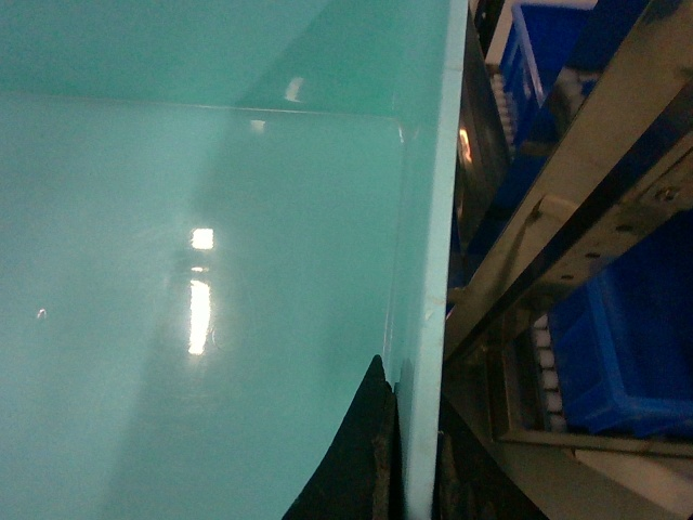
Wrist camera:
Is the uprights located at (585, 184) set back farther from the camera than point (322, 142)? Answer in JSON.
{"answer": true}
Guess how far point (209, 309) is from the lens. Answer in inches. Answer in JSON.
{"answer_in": 6.8}
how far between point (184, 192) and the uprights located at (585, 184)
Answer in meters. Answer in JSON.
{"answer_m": 0.230}
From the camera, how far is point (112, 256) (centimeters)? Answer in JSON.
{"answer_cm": 18.0}
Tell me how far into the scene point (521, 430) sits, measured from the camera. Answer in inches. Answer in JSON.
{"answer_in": 26.7}
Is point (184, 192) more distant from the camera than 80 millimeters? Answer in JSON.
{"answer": true}
